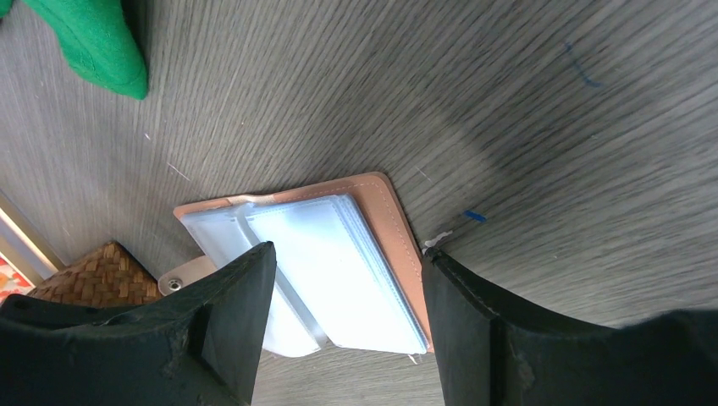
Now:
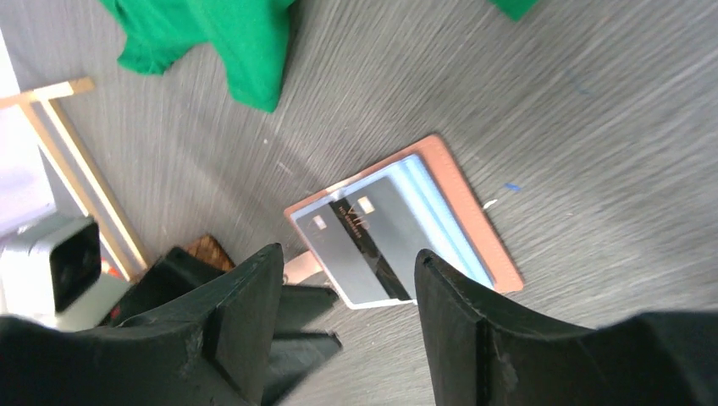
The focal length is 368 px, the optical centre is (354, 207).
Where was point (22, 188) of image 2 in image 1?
out of view
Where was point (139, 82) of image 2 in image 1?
out of view
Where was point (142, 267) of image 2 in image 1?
[52, 270]
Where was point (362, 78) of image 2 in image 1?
[252, 51]
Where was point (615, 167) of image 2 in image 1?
[630, 199]
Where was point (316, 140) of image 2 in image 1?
[208, 138]
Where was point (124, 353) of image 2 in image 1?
on the gripper
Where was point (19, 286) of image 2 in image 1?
out of view
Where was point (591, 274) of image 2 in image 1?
hidden
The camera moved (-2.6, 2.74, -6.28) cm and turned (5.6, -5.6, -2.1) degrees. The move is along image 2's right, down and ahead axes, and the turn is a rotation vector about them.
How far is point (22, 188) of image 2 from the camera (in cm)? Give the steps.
In image 1: out of view, so can't triangulate
Depth ≈ 73.0 cm
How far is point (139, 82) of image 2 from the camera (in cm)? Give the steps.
In image 1: out of view, so can't triangulate
Depth ≈ 34.1 cm
